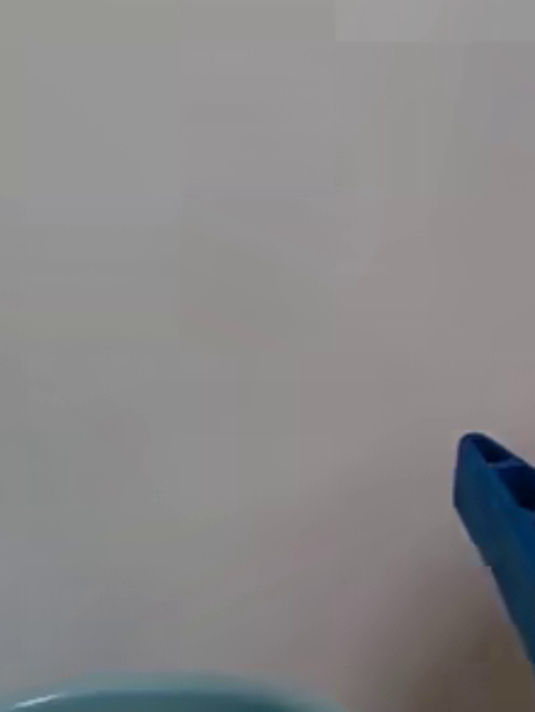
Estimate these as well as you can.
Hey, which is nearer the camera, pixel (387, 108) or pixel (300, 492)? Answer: Pixel (387, 108).
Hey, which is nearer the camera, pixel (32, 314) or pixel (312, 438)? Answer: Pixel (32, 314).
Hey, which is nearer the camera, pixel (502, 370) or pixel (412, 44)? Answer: Pixel (412, 44).
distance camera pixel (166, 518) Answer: 30.4 cm.
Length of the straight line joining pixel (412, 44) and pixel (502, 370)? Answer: 12.2 cm.
